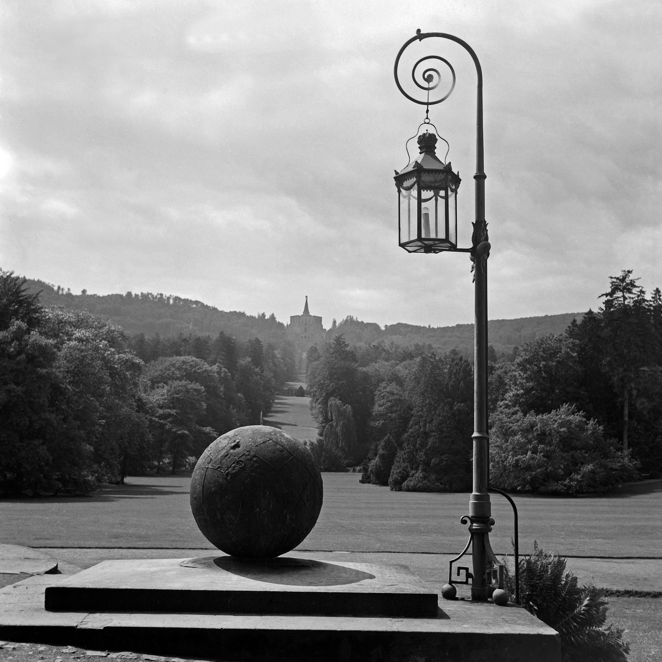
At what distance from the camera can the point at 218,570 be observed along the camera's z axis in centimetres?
1026

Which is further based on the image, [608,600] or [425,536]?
[425,536]

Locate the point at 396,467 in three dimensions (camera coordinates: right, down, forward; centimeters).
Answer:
(615, 1278, 6788)

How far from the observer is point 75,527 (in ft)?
80.4

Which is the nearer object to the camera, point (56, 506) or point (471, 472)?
point (56, 506)

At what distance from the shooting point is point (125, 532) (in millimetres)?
23422

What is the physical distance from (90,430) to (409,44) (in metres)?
40.2

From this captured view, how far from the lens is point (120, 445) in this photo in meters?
56.0

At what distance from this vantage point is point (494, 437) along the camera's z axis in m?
59.3

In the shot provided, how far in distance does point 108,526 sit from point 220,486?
55.3ft

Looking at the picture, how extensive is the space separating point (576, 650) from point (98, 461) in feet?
152

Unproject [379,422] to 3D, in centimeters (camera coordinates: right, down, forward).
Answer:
(529, 1000, 7925)

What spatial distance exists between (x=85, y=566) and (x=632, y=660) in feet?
36.7

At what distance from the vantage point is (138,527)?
82.4ft

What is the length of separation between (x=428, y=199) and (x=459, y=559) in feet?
19.9

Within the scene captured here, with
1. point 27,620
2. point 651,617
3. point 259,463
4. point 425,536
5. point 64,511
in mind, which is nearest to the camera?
point 27,620

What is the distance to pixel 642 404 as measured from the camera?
208 feet

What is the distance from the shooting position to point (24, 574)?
13383 mm

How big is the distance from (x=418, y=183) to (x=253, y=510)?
16.8 ft

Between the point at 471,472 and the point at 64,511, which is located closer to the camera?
the point at 64,511

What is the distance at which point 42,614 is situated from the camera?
9.01 meters

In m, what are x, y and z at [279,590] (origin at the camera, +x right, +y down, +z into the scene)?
(-0.65, 3.25, 9.09)

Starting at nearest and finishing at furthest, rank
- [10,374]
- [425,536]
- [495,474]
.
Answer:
[425,536], [10,374], [495,474]
